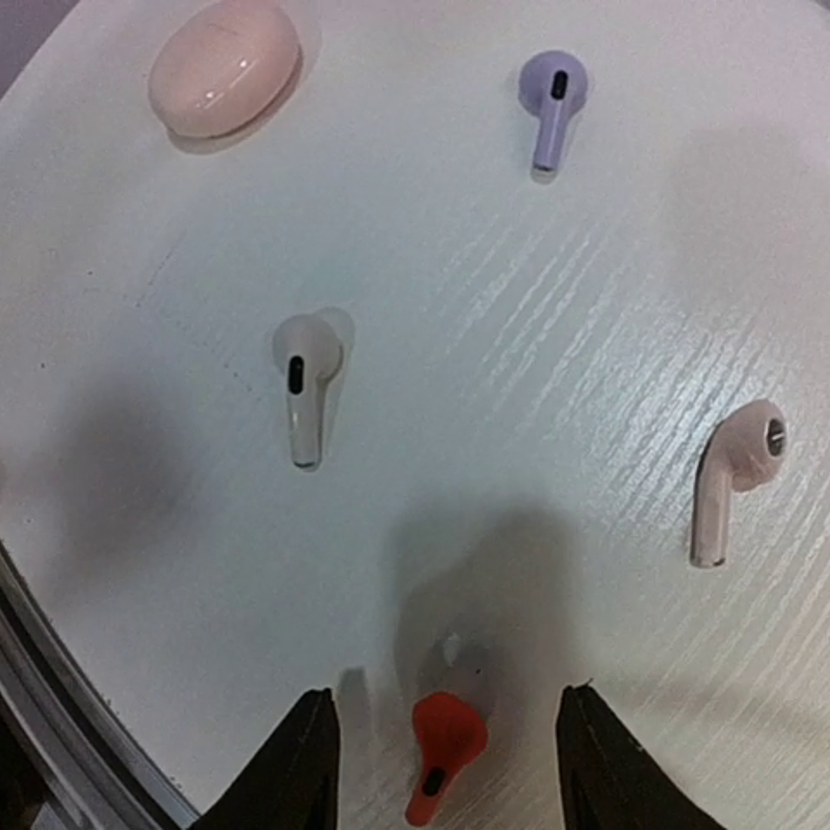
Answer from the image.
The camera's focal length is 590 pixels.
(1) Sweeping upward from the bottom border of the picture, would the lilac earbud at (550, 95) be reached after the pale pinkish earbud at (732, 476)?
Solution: yes
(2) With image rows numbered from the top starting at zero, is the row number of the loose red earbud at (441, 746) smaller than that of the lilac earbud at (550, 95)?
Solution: no
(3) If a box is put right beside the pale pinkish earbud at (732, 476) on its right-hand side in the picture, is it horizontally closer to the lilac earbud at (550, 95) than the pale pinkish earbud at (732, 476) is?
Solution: no
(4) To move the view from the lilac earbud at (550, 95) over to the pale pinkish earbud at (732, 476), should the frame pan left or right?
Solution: right
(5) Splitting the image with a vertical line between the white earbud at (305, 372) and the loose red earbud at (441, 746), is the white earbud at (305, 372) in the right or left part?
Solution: left
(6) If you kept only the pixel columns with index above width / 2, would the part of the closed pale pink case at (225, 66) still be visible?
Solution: no
